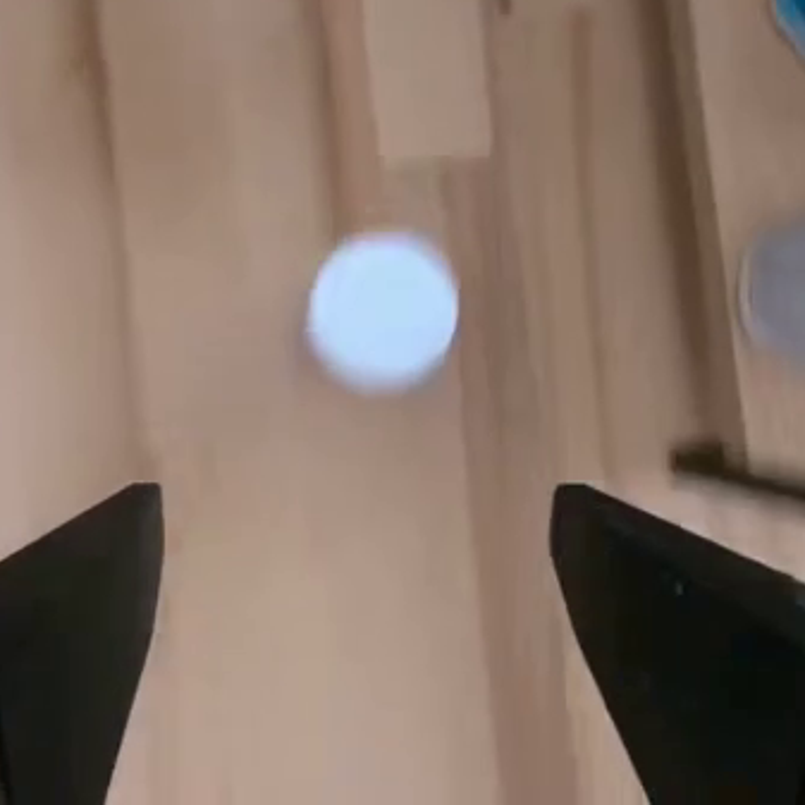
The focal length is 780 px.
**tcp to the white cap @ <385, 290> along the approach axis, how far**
Roughly 0.090 m.

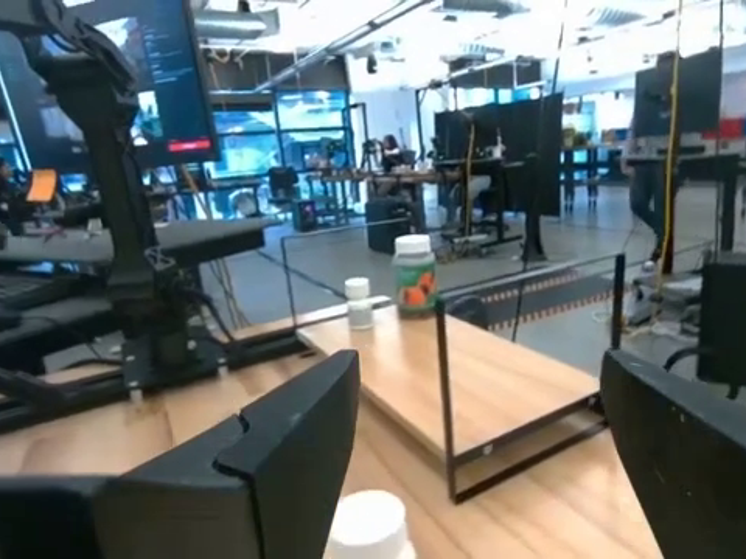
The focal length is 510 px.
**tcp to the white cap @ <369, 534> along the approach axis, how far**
Roughly 0.101 m.

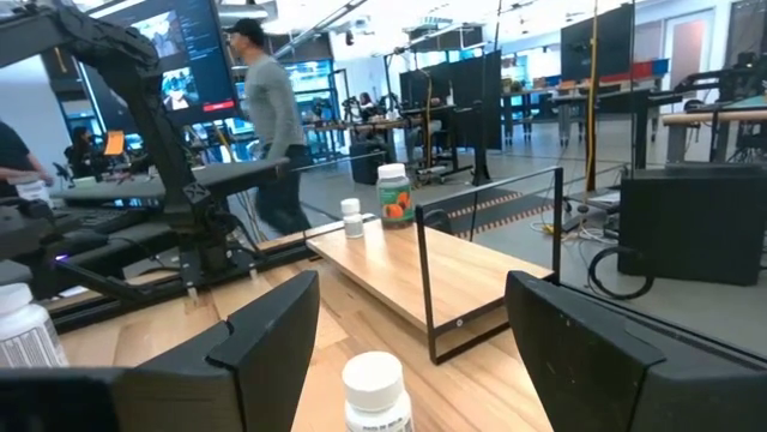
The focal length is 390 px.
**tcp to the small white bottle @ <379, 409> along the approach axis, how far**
Roughly 0.106 m.

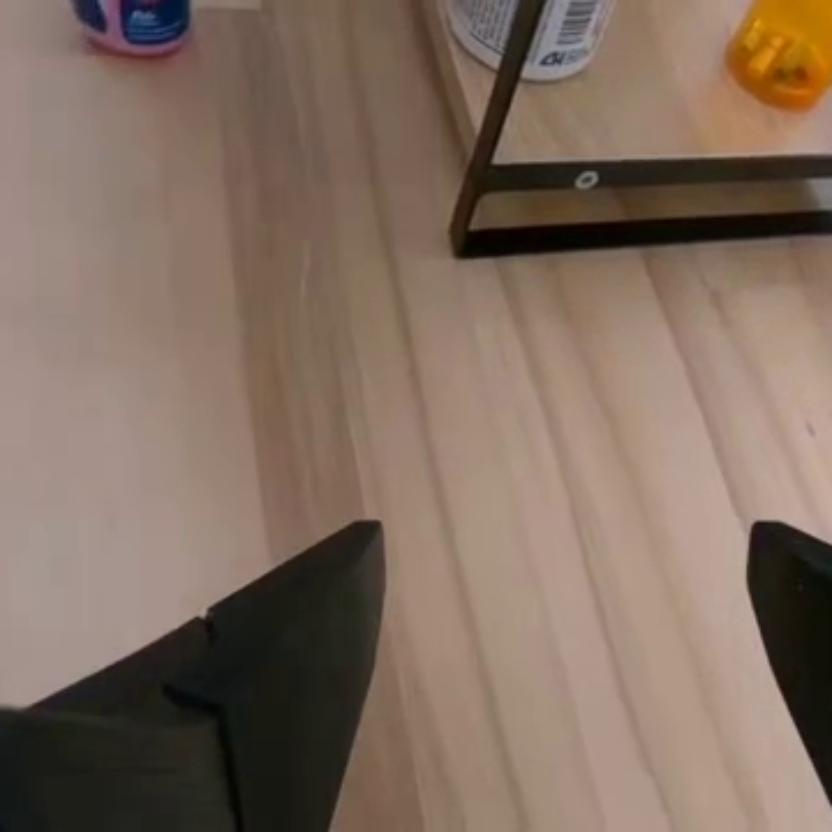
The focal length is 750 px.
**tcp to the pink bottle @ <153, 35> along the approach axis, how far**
Roughly 0.195 m.

